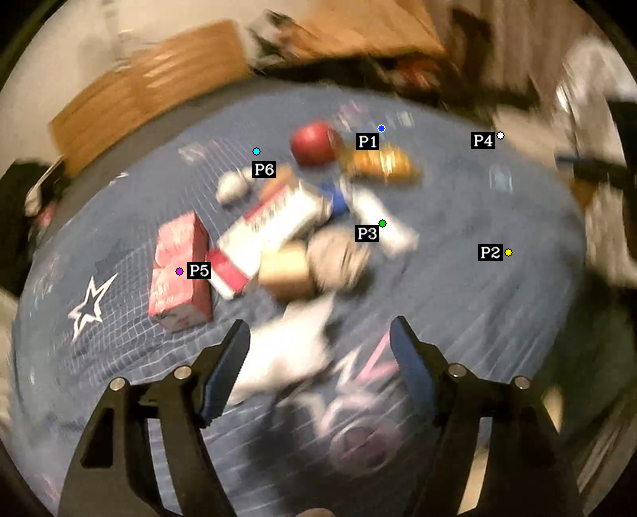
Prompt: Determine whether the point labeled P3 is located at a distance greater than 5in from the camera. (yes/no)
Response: Yes

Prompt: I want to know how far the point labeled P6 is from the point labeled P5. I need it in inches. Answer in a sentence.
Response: The estimated distance from the point labeled P5 to the point labeled P6 is 12.3in.

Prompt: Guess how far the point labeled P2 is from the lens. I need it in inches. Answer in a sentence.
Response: Along the camera's viewing axis, the point labeled P2 is 8.1in out.

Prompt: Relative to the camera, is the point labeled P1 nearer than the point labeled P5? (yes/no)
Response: No

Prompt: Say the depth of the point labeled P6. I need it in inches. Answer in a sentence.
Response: The distance from the camera to the point labeled P6 is 16.9in.

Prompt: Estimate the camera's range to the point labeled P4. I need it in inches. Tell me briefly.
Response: The scene depth at the point labeled P4 is 14.9in.

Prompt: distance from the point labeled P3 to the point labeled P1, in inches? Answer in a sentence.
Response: Going straight from the point labeled P3 to the point labeled P1 covers 10.6in.

